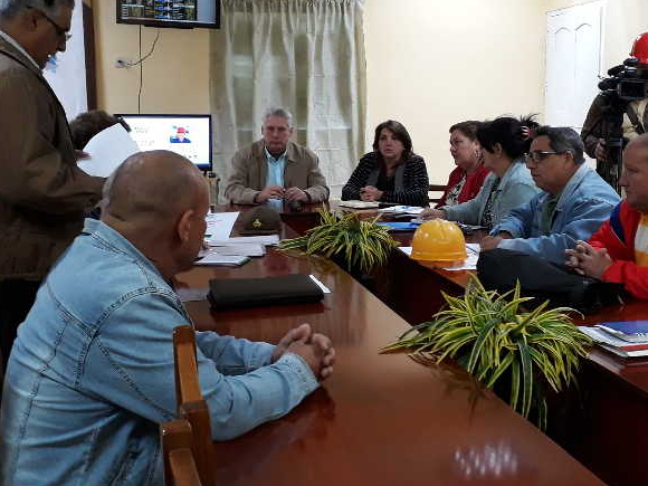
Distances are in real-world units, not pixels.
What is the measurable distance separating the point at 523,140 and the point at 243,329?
6.86 ft

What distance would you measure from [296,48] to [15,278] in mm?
4036

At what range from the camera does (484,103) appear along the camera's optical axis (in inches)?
242

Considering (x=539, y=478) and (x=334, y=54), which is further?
(x=334, y=54)

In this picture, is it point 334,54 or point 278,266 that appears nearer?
point 278,266

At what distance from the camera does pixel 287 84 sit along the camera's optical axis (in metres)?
5.82

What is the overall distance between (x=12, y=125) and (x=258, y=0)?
3.97m

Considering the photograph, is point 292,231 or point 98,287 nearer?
point 98,287

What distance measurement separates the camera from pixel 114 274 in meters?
1.13

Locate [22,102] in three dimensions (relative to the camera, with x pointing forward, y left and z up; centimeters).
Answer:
(200, 76, 36)

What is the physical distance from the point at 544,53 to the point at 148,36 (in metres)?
3.11

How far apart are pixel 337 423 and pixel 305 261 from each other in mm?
1373

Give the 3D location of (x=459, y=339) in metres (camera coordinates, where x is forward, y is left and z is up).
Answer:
(1.57, -0.28, -0.20)

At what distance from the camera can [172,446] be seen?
667mm

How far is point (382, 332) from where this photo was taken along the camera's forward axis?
1738 mm

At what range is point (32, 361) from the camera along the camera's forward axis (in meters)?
1.14

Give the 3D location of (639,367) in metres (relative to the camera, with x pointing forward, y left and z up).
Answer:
(1.52, -0.65, -0.25)

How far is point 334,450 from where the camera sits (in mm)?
1149

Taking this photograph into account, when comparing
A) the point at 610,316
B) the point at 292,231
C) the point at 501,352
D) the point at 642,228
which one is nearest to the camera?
the point at 501,352

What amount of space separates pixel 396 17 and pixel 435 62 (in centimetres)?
47

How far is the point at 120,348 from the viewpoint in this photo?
1.10m

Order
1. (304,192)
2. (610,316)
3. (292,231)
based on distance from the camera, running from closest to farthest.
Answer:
(610,316) → (292,231) → (304,192)

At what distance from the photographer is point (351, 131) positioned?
19.5 feet
